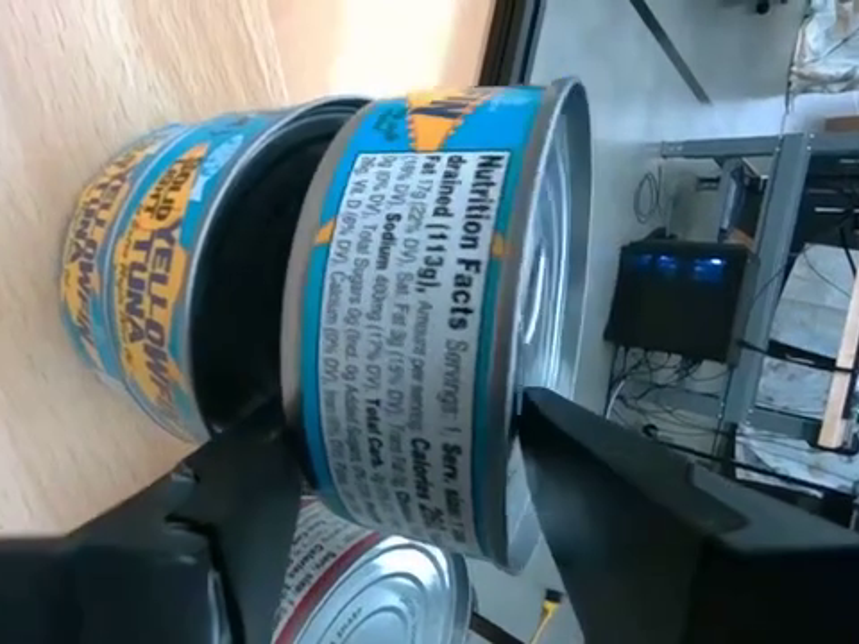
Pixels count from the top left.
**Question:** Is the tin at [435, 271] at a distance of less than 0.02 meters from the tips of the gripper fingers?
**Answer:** No

